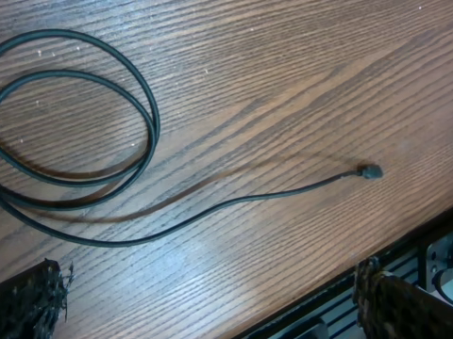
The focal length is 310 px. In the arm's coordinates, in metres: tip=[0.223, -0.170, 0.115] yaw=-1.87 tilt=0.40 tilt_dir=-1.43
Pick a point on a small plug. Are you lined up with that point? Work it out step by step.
Small plug: at (369, 170)
Where the gripper would land: (147, 169)
Offset right in the picture ≈ 0.200 m
Offset up in the picture ≈ -0.020 m
Picture right, in the arm's axes = (cos(yaw), sin(yaw)) = (cos(-1.87), sin(-1.87)) = (-0.295, -0.956)
Picture up, in the arm's axes = (-sin(yaw), cos(yaw)) = (0.956, -0.295)
Move = offset right × picture right + offset up × picture up = 0.200 × (-0.295, -0.956) + (-0.020) × (0.956, -0.295) = (-0.078, -0.185) m
Target = tip + move = (0.223, -0.170) + (-0.078, -0.185) = (0.145, -0.355) m
Distance to move = √((-0.078)² + (-0.185)²) = 0.201 m
Lined up (within 0.02 m)? 0.201 ≥ 0.02, so no
